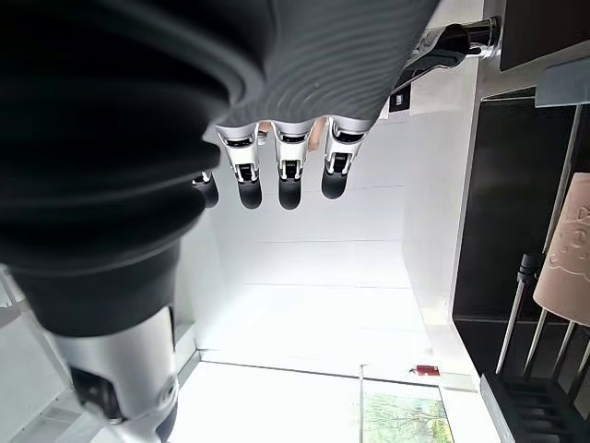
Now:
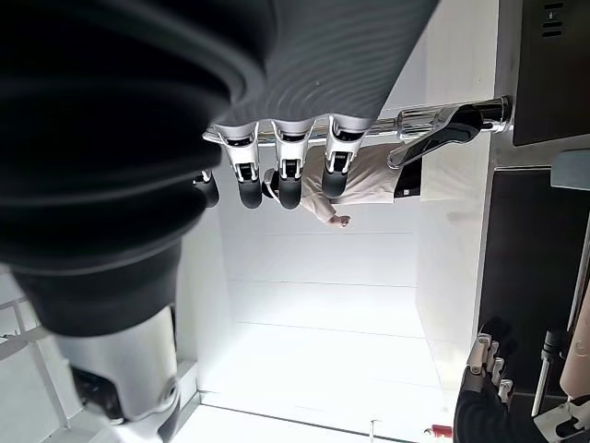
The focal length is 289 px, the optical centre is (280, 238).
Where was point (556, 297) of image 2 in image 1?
[536, 231]
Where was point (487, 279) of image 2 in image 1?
[469, 218]
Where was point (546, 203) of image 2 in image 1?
[531, 135]
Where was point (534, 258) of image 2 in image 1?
[516, 194]
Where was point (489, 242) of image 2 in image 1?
[473, 180]
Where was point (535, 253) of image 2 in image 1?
[517, 188]
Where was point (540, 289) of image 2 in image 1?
[521, 224]
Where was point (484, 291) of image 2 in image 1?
[466, 230]
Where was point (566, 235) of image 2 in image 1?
[549, 168]
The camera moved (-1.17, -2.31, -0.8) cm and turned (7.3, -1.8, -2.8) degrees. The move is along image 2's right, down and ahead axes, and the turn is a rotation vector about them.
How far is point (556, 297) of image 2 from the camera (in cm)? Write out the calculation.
Same point in image 1: (536, 231)
Lens distortion: small
Corrected for the turn = (536, 231) rotated by (-7.3, 1.8, 2.8) degrees = (554, 282)
Parallax in y = 282 − 297 = -15 px
Pixels from centre = 282 − 238 = 44 px
Depth = (focal length × move down − pixels from centre × move ahead) / parallax = (289 × (-2.31) − 44 × (-0.8)) / (-15) = (-667.59 − (-35.2)) / (-15) = -632.39 / (-15) = 42.2 cm
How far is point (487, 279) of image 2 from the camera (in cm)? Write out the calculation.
Same point in image 1: (469, 218)
Lens distortion: small
Corrected for the turn = (469, 218) rotated by (-7.3, 1.8, 2.8) degrees = (482, 265)
Parallax in y = 265 − 279 = -14 px
Pixels from centre = 265 − 238 = 27 px
Depth = (focal length × move down − pixels from centre × move ahead) / parallax = (289 × (-2.31) − 27 × (-0.8)) / (-14) = (-667.59 − (-21.6)) / (-14) = -645.99 / (-14) = 46.1 cm
